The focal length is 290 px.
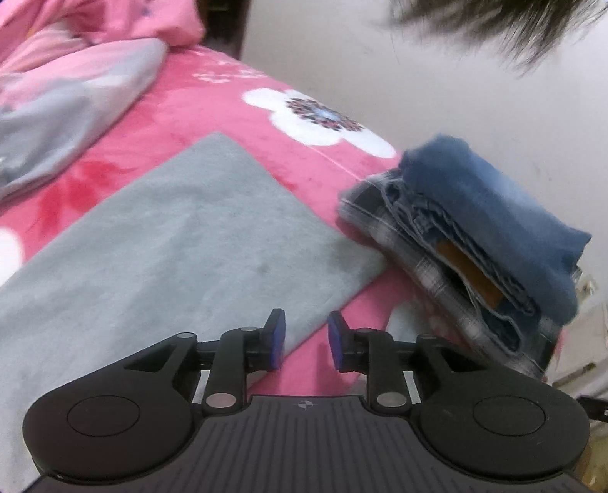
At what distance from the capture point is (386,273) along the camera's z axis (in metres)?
0.251

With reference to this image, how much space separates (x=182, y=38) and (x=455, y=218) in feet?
2.215

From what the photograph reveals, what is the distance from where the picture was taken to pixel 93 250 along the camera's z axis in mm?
191

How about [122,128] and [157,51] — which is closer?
[122,128]

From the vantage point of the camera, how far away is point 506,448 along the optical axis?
3.8 centimetres

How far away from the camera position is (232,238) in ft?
0.776

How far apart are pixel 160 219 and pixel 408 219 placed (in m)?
0.205

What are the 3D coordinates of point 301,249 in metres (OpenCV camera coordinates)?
(-0.002, 0.003, 0.245)

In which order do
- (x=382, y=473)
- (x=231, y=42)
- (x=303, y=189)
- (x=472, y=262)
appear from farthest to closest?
(x=231, y=42), (x=303, y=189), (x=472, y=262), (x=382, y=473)

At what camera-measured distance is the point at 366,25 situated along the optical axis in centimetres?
86.2

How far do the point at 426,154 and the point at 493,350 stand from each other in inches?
6.04

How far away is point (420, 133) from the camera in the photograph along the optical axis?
0.998 m

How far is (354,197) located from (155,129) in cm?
27.2

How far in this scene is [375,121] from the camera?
1.107 meters

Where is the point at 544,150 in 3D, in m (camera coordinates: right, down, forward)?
(0.796, -0.324, 0.670)

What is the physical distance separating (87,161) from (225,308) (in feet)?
0.842

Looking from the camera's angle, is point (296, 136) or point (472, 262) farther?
point (296, 136)

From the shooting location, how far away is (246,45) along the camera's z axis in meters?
1.290

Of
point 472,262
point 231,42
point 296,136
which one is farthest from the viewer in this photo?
point 231,42

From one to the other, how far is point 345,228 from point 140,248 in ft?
0.611

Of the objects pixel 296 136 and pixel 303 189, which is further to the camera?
pixel 296 136

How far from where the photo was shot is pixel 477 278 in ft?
0.595

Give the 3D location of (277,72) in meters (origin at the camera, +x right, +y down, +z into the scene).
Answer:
(-0.136, -0.891, 1.282)
